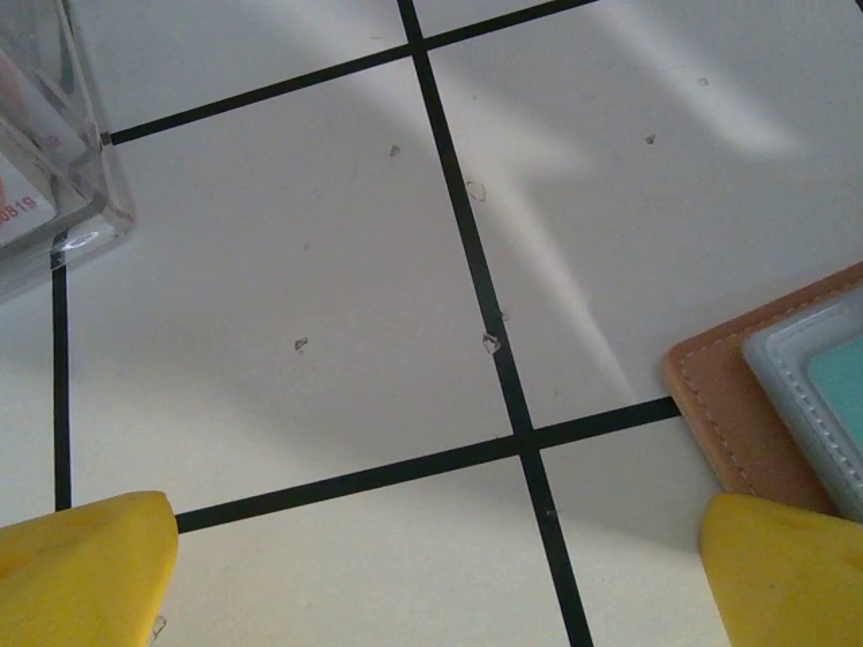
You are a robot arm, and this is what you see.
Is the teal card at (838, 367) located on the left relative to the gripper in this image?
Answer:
No.
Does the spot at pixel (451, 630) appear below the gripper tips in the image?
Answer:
Yes.
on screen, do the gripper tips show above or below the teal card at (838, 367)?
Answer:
In the 2D image, the gripper tips are below the teal card at (838, 367).
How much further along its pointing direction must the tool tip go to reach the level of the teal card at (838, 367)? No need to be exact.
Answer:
The teal card at (838, 367): 1 cm.
